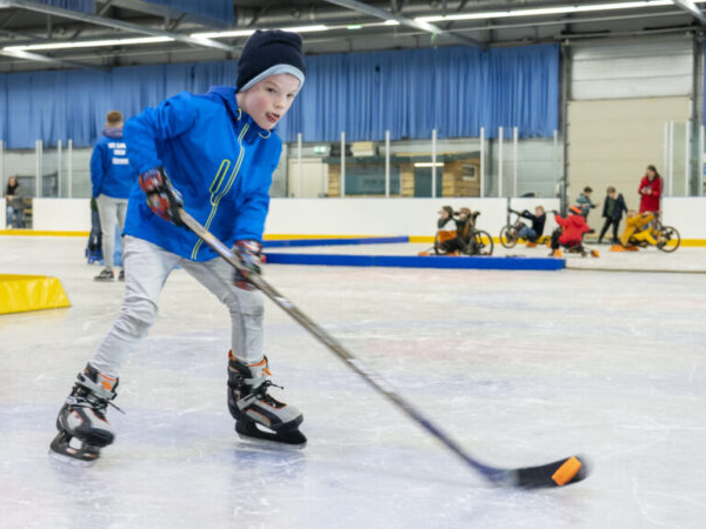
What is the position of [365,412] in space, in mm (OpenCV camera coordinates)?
(38, 455, 2860)

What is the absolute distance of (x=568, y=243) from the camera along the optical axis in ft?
41.2

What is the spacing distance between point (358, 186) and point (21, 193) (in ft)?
28.0

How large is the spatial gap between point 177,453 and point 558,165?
17275 millimetres

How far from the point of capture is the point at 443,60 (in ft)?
65.9

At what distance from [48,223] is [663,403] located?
20.7m

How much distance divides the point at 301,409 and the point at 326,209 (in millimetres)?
16703

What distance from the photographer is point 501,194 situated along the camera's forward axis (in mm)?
18195

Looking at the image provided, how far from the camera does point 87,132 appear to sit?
76.3 ft

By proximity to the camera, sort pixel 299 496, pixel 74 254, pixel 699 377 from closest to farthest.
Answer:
pixel 299 496 → pixel 699 377 → pixel 74 254

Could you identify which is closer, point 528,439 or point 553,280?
point 528,439

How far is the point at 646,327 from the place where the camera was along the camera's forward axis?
4.93 metres

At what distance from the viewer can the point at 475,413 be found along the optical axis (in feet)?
9.32

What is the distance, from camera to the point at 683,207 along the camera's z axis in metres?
16.6

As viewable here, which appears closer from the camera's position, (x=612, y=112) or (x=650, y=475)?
(x=650, y=475)

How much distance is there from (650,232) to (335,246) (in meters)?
4.91

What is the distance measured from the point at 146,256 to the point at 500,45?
721 inches

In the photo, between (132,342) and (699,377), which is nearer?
(132,342)

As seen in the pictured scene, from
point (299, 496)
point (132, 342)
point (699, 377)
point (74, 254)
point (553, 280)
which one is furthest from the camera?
point (74, 254)

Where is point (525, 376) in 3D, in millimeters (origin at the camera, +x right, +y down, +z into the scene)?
(643, 419, 3464)

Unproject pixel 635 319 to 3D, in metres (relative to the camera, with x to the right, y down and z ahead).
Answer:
(1.62, 0.31, 5.31)

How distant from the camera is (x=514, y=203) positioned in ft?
59.2

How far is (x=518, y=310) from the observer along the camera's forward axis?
18.8 feet
